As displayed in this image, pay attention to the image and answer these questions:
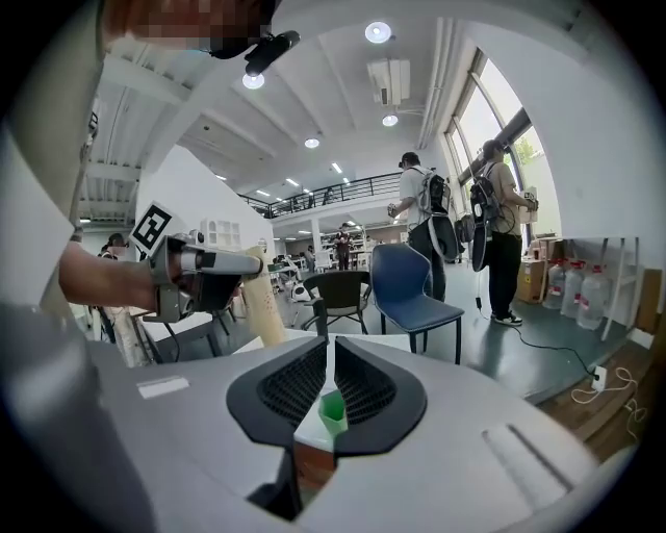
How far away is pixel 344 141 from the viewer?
16.913ft

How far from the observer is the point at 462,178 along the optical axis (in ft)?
10.939

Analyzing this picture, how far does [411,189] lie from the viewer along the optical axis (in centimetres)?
132.6

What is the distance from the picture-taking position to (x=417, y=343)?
1097 mm

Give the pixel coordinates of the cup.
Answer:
(333, 413)

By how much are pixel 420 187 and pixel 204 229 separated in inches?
145.61

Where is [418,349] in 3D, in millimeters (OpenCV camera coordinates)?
(643, 664, 1027)

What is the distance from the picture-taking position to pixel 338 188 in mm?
6072

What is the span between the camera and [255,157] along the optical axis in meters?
5.493

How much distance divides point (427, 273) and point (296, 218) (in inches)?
238.12

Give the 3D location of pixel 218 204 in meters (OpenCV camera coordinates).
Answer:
(-2.653, -1.311, 3.018)

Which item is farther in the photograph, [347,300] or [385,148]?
[385,148]

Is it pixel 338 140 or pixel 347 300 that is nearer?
pixel 347 300

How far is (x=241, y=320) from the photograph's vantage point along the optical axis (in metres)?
2.028

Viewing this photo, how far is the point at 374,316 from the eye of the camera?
1781 mm

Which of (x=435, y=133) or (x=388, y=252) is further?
(x=435, y=133)

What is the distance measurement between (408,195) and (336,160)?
533.5cm

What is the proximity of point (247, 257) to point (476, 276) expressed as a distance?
367.3cm
